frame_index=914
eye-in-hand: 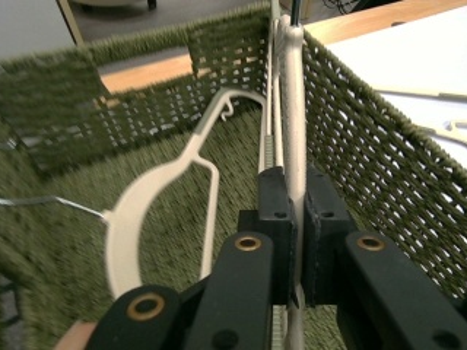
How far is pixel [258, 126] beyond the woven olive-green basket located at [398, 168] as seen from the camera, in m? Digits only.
0.137

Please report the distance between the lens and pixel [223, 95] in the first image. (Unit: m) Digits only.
0.333

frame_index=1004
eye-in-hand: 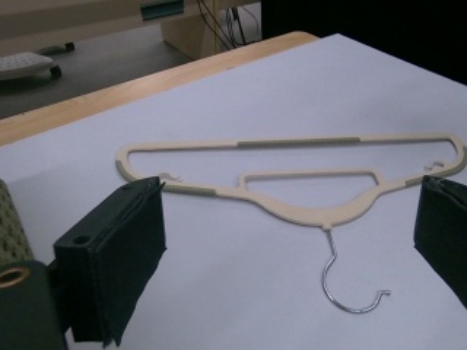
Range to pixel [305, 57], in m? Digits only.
0.554

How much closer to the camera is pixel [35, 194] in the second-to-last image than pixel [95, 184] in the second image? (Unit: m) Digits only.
0.055

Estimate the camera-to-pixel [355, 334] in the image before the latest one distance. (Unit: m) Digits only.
0.066

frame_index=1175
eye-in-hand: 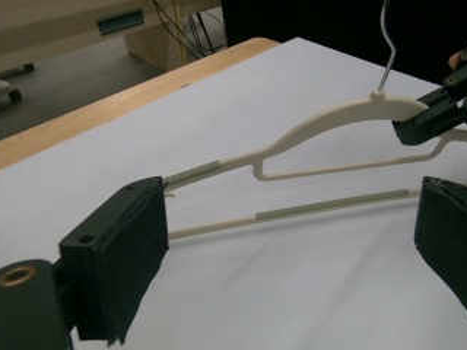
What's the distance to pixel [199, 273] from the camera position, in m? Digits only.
0.261

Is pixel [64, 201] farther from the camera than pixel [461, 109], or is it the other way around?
pixel [64, 201]

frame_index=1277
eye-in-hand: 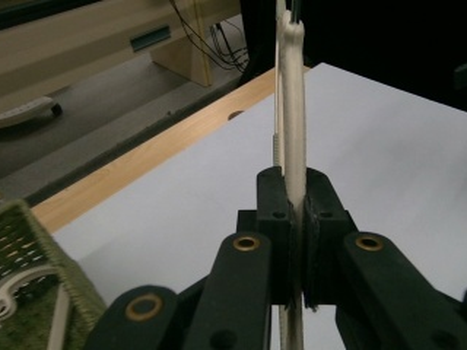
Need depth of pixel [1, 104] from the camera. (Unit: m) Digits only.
1.261

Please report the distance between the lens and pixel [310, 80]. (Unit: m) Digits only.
0.658

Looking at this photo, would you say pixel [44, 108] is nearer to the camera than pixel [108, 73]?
yes

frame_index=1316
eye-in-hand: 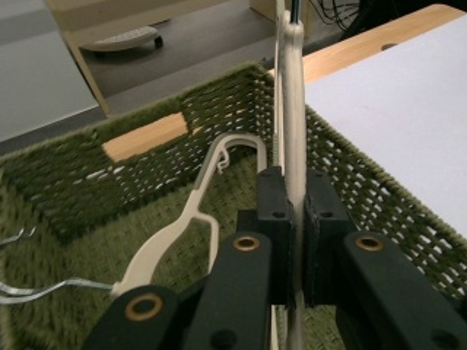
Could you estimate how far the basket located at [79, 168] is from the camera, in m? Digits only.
0.308

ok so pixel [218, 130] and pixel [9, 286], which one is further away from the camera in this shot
pixel [218, 130]

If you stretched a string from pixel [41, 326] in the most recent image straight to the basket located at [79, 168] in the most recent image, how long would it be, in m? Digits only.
0.140

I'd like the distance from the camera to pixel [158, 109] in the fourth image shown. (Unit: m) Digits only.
1.747

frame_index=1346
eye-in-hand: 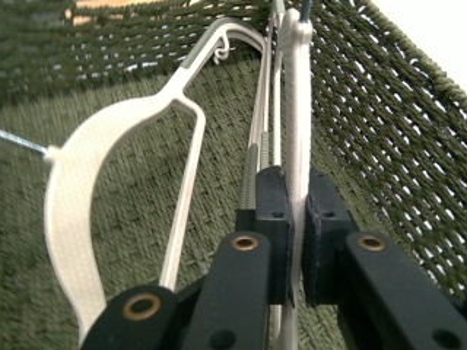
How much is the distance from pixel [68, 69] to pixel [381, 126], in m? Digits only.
0.250

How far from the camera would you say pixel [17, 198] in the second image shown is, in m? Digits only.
0.319

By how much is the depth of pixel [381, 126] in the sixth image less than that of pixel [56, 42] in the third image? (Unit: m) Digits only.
1.074

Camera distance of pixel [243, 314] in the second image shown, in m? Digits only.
0.234

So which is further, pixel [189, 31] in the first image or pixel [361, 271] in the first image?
pixel [189, 31] in the first image

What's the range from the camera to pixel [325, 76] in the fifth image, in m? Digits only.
0.510

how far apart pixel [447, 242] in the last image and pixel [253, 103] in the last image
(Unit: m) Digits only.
0.193

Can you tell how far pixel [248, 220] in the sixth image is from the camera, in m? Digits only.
0.086

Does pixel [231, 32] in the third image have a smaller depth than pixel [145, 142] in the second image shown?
no

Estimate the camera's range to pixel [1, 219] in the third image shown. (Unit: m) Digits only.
0.314

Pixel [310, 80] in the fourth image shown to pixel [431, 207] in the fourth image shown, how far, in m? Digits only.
0.368

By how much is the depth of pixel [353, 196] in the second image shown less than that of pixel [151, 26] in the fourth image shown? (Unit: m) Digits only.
1.181

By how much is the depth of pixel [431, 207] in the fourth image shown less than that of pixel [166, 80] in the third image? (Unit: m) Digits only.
0.145

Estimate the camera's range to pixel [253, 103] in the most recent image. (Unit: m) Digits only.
0.296

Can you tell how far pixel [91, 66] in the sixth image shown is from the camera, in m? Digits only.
0.275

